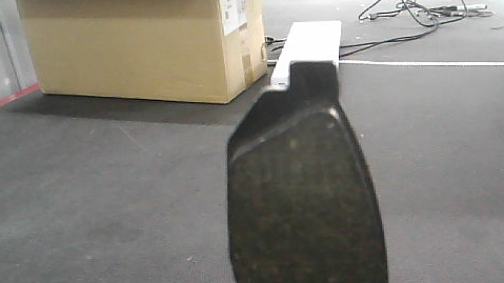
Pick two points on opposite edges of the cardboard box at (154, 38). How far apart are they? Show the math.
Actual size ≈ 50.8 cm
Opposite edges: (26, 38), (263, 38)
Apparent size = 263 - 26 = 237 px
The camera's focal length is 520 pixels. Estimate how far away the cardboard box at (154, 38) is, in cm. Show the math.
Depth = focal length · actual size / apparent size = 520 · 50.8 / 237 = 111.5 cm
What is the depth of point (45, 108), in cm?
112.9
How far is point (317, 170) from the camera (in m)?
0.108
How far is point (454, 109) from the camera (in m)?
1.006
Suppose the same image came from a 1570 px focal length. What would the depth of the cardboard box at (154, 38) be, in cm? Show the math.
Depth = focal length · actual size / apparent size = 1570 · 50.8 / 237 = 336.5 cm
